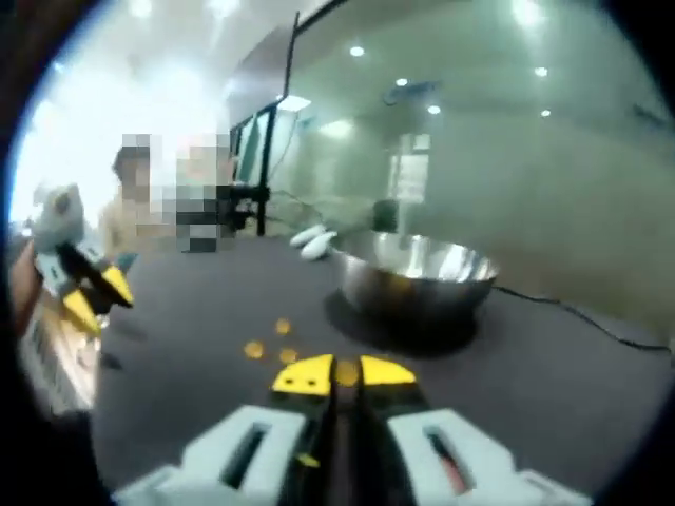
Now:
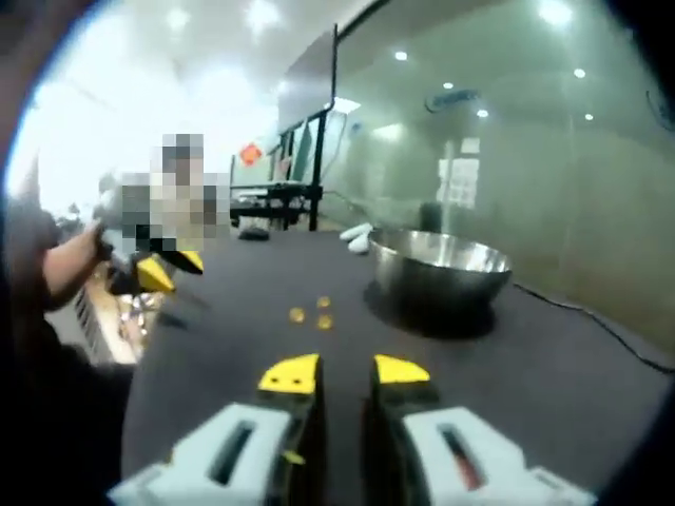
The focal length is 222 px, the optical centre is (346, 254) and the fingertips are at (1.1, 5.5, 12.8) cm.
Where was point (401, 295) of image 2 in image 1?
[375, 312]
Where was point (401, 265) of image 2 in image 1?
[372, 277]
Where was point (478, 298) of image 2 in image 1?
[461, 310]
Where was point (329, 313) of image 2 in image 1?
[291, 343]
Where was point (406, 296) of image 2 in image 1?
[383, 313]
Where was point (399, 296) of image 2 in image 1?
[372, 313]
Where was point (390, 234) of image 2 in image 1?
[352, 240]
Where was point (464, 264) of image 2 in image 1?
[437, 268]
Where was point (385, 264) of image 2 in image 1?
[352, 275]
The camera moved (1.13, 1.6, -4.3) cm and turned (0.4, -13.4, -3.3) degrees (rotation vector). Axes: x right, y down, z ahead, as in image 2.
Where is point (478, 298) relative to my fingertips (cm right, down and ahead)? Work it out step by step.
Same point in image 1: (461, 310)
Lens distortion: large, but it mostly cancels out here
With the camera's turn undone = (461, 310) rotated by (-0.4, 13.4, 3.3) degrees = (533, 331)
Disparity in x = 533 - 478 = 55 px
Pixels from centre = 533 - 346 = 187 px
Depth = (focal length * move right - pixels from centre * move ahead) / disparity = (222 * 1.13 - 187 * (-4.3)) / 55 = (250.86 - (-804.1)) / 55 = 1054.96 / 55 = 19.2 cm
Right of the camera ≈ 13.2 cm
Down from the camera ≈ 4.5 cm
Offset = (right, down, depth) - fingertips = (13.2, 4.5, 19.2) - (1.1, 5.5, 12.8) = (12.1, -1.0, 6.4) cm
Between the fingers? no
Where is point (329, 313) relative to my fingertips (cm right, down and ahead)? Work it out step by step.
Same point in image 1: (291, 343)
Lens distortion: too large to triangulate
Depth ≈ 26.7 cm
Right of the camera = (x - centre x) * depth / focal length = (329 - 346) * 26.7 / 222 = -2.0 cm
Down from the camera = (y - centre y) * depth / focal length = (313 - 254) * 26.7 / 222 = 7.1 cm
Offset = (right, down, depth) - fingertips = (-2.0, 7.1, 26.7) - (1.1, 5.5, 12.8) = (-3.1, 1.6, 13.9) cm
Between the fingers? no
